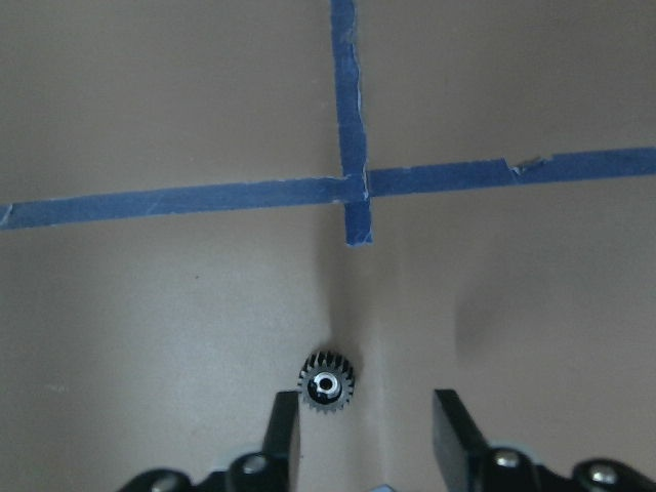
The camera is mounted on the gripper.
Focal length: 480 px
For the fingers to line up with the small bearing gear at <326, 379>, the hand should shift 1.3 centimetres left.
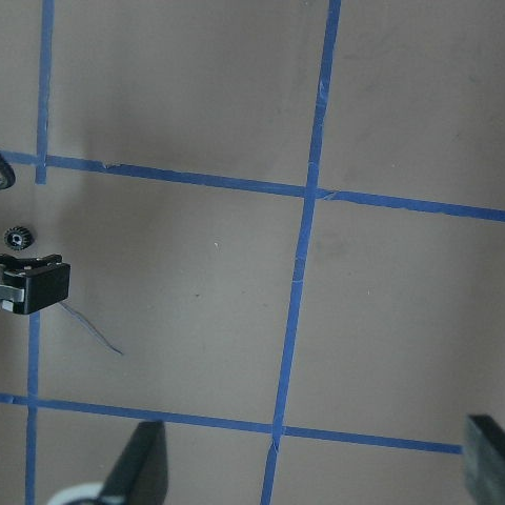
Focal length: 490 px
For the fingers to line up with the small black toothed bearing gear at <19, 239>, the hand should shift 24.9 centimetres left.
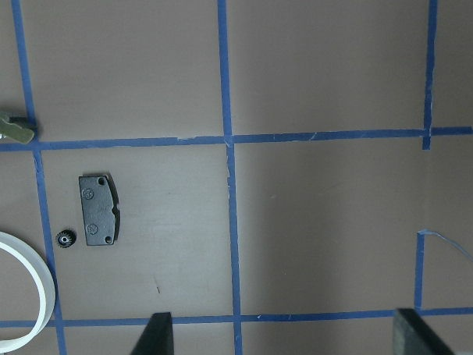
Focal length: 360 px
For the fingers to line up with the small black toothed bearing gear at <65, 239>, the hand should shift 25.3 centimetres left.
